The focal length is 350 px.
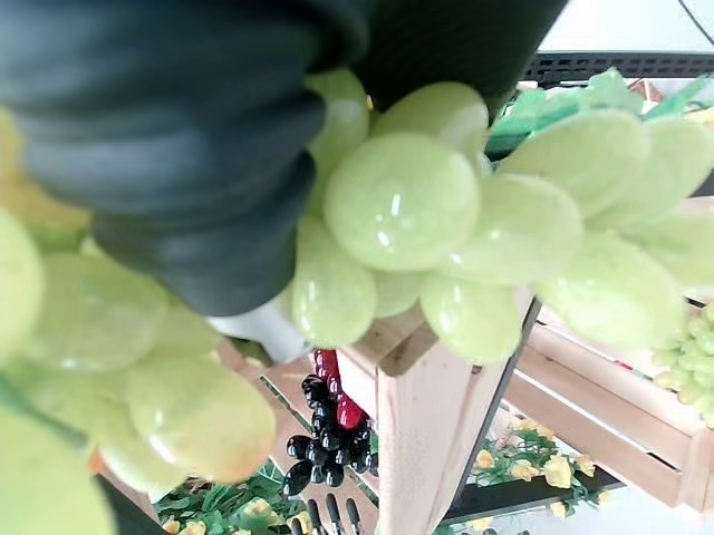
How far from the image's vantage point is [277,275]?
0.06m

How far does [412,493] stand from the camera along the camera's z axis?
21.9 cm

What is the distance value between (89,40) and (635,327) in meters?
0.09

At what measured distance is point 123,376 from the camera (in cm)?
7.1

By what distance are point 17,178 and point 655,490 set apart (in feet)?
2.92

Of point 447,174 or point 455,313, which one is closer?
point 447,174

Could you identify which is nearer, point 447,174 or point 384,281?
point 447,174

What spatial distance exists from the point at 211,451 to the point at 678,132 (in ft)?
0.38

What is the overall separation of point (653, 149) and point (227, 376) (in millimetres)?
99

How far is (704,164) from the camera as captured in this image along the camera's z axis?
0.228 feet

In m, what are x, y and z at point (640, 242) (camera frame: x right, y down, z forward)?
(0.064, -0.009, 0.075)

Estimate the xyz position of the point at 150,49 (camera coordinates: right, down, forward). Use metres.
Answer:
(-0.019, -0.024, 0.036)

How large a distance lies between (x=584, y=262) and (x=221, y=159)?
6.9cm

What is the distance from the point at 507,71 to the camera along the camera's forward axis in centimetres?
6.9

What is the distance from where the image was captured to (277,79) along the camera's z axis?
0.147 ft

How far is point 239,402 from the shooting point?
0.08 m

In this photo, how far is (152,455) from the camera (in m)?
0.07

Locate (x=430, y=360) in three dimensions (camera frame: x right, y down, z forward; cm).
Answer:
(3.2, 2.7, 12.5)

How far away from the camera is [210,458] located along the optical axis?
73mm
